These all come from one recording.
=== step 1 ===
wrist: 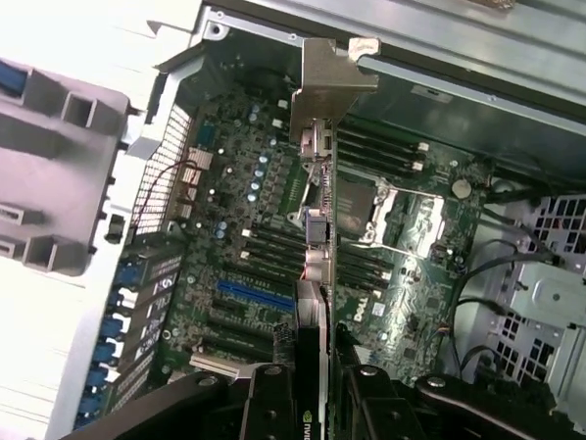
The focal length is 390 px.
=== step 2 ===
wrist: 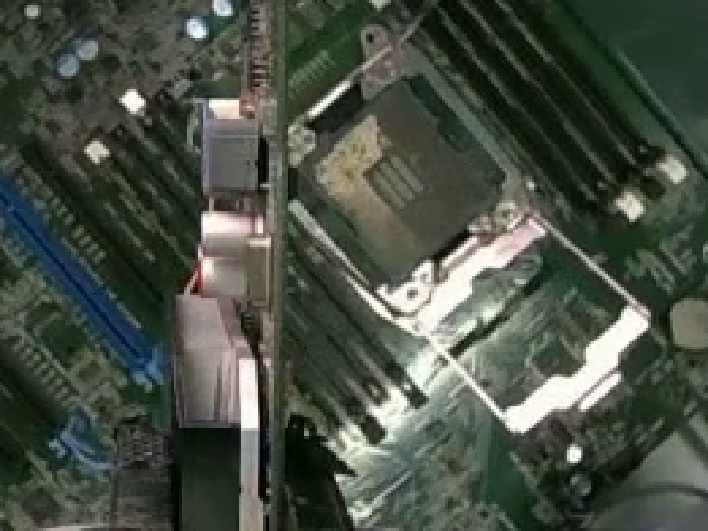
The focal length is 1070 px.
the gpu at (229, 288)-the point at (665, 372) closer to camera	the gpu at (229, 288)
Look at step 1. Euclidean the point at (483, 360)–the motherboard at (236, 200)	12.4 inches
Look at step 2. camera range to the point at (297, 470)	5.7 inches
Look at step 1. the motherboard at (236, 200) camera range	15.9 inches
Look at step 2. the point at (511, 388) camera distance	16.7 inches
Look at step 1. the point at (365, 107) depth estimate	14.5 inches
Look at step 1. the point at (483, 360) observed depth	16.1 inches
